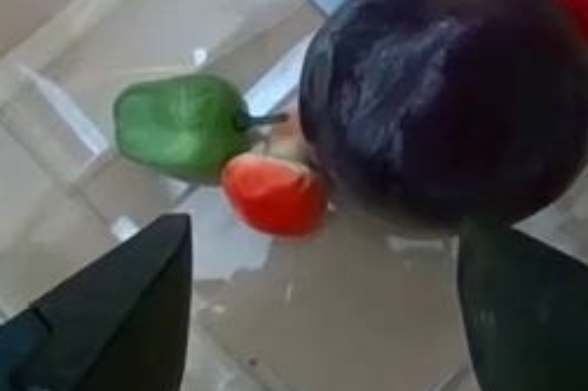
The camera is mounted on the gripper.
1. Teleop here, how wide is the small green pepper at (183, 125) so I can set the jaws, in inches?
Around 1.5 in across.
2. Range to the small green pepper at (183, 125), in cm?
Estimated at 19.5 cm.
